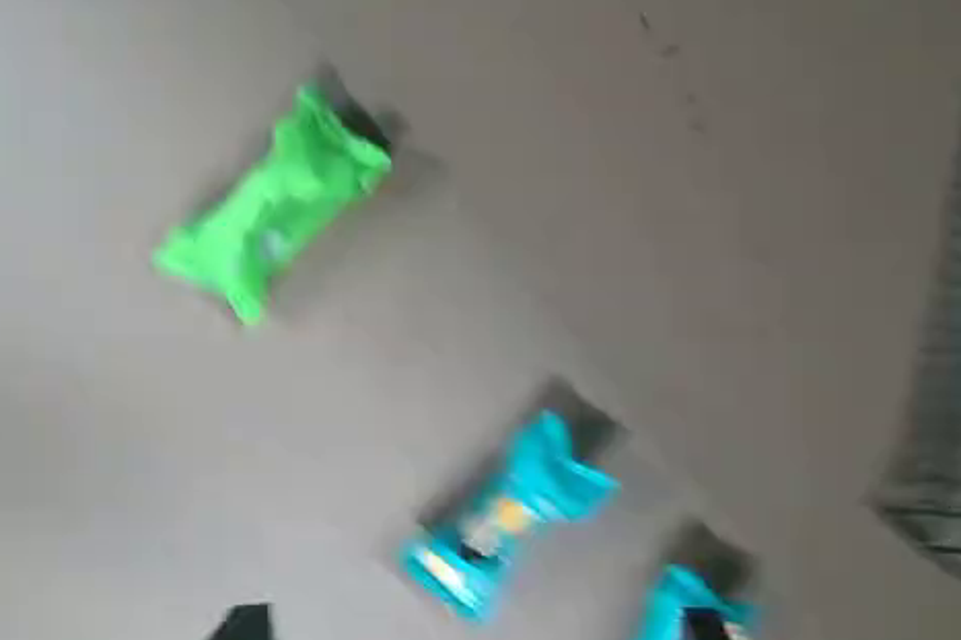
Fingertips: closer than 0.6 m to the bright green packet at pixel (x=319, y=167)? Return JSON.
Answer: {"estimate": true}
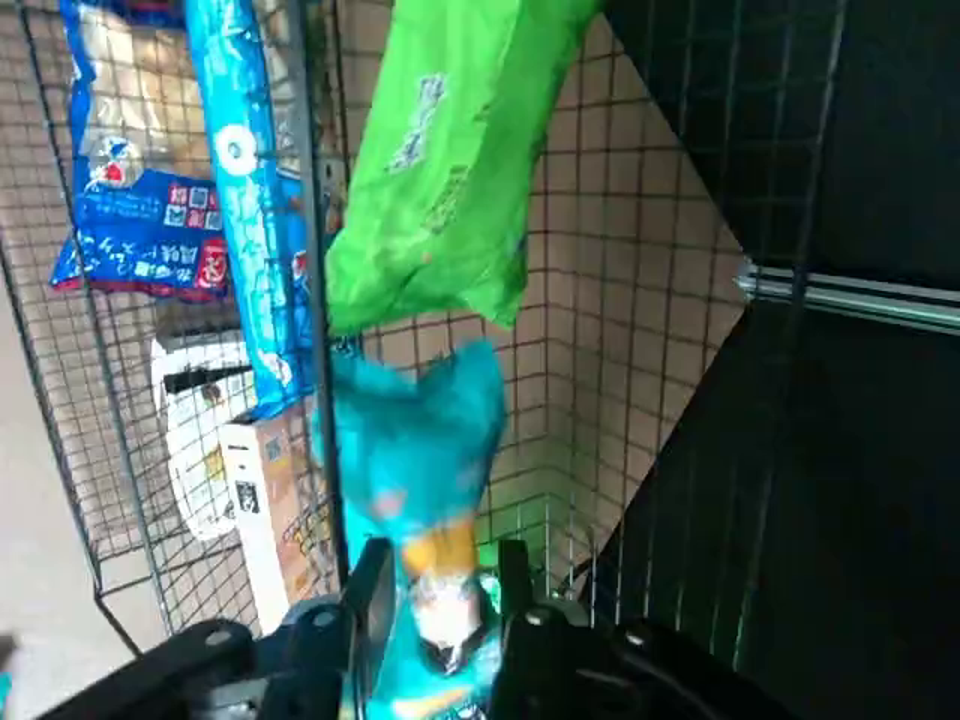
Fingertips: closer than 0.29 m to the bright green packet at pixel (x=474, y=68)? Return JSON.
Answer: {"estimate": true}
